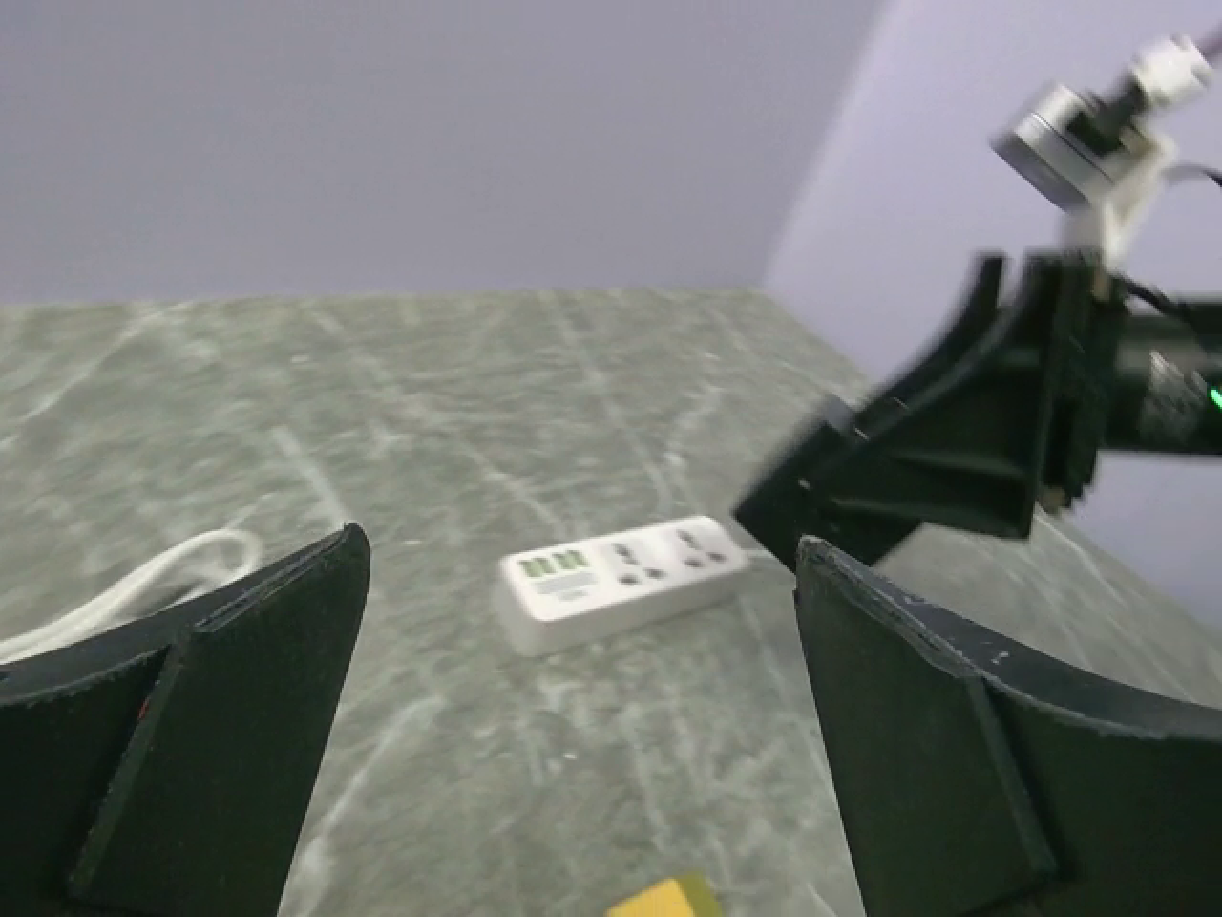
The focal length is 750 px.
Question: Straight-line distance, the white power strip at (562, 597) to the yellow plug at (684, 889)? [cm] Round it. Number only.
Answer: 15

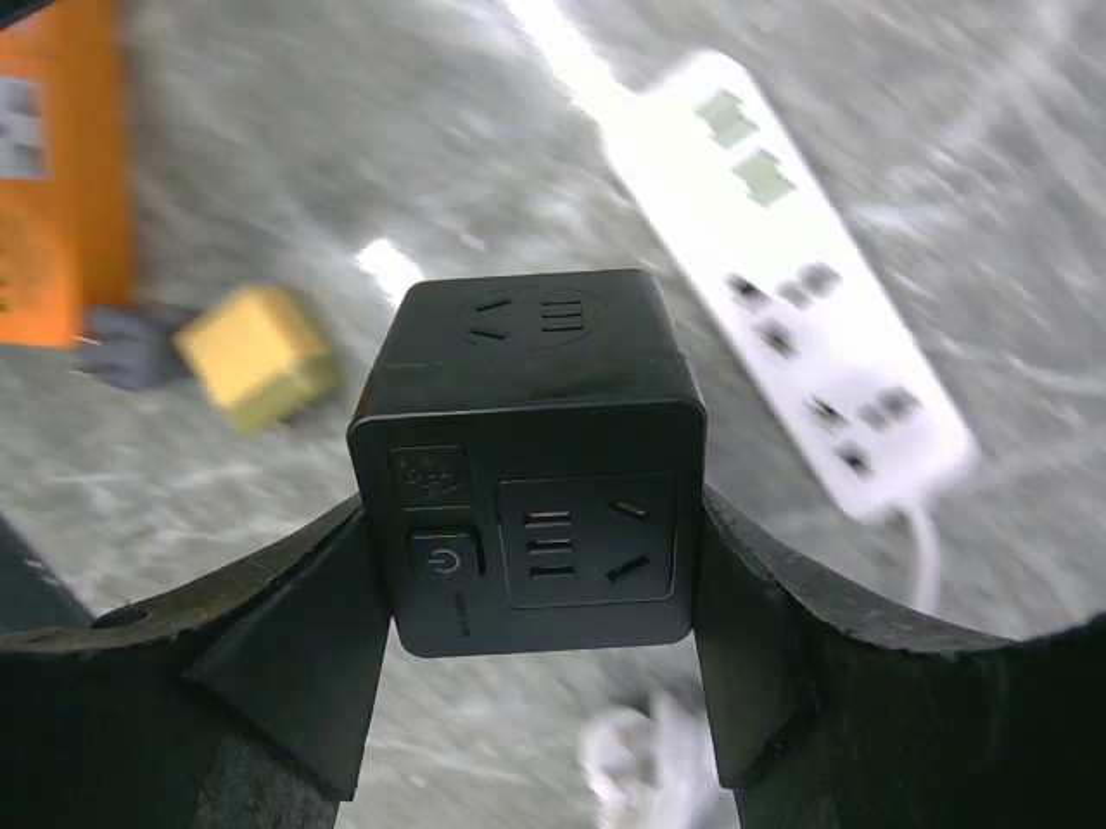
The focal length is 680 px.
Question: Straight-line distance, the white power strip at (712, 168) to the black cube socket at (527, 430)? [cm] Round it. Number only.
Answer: 14

